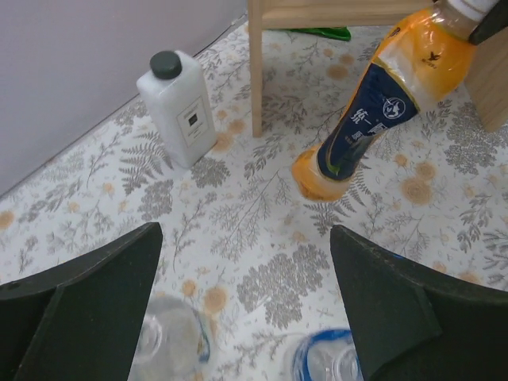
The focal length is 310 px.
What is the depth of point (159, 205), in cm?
47.1
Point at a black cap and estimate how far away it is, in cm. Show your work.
Location: (164, 63)
Edges: (150, 65), (181, 65)
Size in the image = 181 − 150 = 31 px
Physical size ≈ 3.5 cm
Distance = focal length × physical size ÷ size in the image = 310 × 3.5 ÷ 31 = 35.0 cm
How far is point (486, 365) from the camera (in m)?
0.059
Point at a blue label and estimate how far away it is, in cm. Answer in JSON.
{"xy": [382, 105], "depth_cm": 22.5}
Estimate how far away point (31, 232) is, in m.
0.459
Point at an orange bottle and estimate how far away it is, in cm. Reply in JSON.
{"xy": [422, 59], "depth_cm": 19.8}
